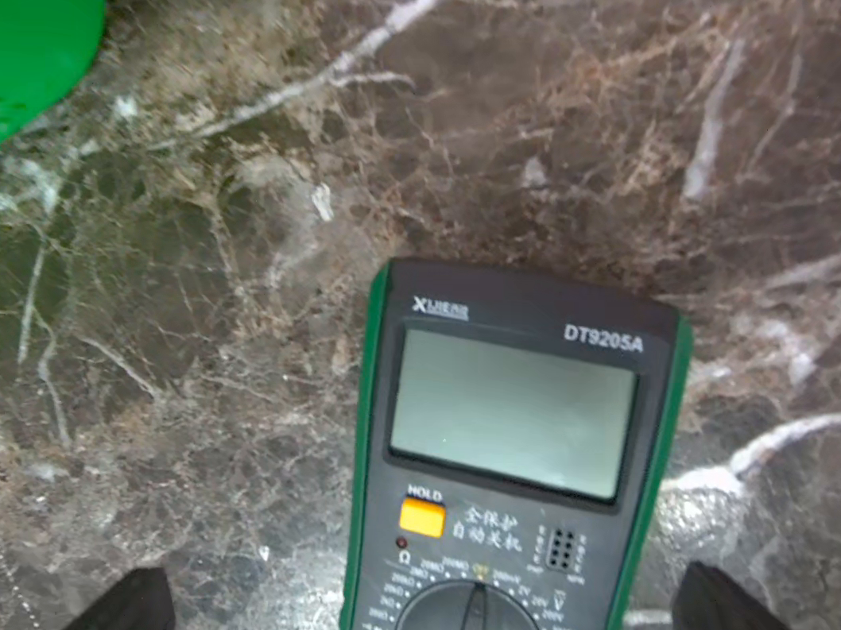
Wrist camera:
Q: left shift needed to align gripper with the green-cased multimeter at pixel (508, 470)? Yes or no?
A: No.
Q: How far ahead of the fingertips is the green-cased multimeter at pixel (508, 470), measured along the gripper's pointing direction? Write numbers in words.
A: Five centimetres.
